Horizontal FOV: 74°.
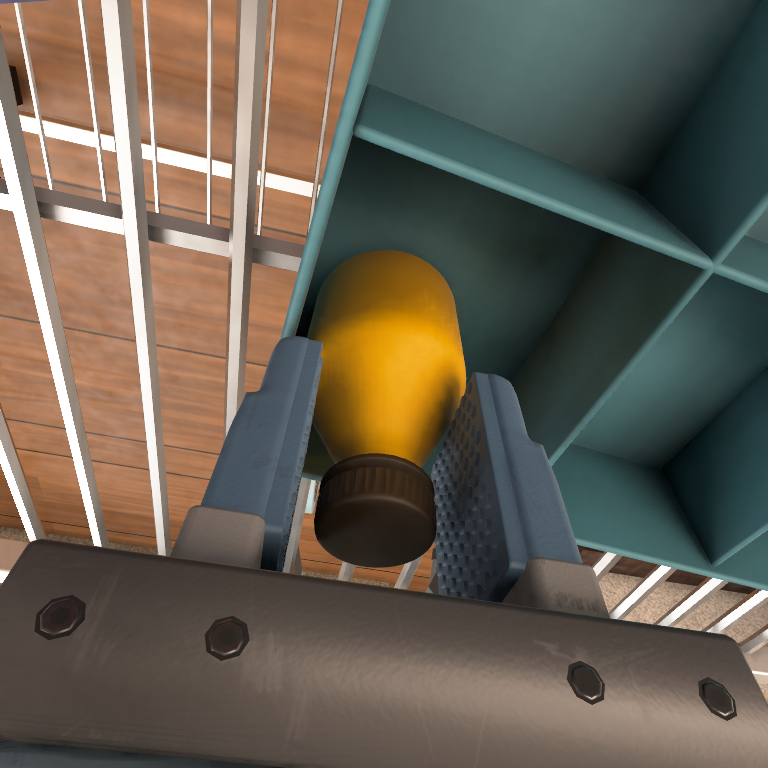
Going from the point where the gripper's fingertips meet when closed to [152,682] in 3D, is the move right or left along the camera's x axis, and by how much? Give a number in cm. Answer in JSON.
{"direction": "left", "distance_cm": 2.3}

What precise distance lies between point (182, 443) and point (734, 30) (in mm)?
1508

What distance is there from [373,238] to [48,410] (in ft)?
5.031

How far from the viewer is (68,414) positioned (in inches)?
8.65

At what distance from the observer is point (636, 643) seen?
6.7 centimetres

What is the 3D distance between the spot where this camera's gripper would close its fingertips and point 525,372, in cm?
7.6

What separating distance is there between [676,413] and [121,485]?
1.691 m

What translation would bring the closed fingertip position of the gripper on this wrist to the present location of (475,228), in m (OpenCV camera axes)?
(0.029, -0.056, 0.027)

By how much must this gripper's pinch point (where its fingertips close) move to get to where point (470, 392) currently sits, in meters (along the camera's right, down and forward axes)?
(0.021, -0.006, -0.011)

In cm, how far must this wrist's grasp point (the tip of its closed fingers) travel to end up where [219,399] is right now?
128.9

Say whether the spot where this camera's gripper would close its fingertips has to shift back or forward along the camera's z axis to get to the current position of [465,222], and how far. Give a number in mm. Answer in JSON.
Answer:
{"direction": "forward", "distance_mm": 26}

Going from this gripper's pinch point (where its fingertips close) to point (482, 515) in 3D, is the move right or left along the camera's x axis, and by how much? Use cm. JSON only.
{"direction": "right", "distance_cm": 1.9}

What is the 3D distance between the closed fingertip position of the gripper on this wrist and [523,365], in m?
0.079

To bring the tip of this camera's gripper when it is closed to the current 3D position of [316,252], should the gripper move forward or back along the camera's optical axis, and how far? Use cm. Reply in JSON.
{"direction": "back", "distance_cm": 2.0}

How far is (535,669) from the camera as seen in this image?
62 millimetres

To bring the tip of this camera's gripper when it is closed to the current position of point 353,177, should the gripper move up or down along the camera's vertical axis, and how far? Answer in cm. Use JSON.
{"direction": "up", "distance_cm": 6.9}

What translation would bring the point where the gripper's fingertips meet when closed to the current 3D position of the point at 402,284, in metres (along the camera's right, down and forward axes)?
(0.006, -0.036, 0.012)

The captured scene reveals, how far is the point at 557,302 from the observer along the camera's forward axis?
0.570ft

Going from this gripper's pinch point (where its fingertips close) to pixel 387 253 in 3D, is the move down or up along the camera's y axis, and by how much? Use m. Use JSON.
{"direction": "up", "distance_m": 0.048}

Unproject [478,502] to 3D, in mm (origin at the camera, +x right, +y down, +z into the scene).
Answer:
(19, 24, 101)
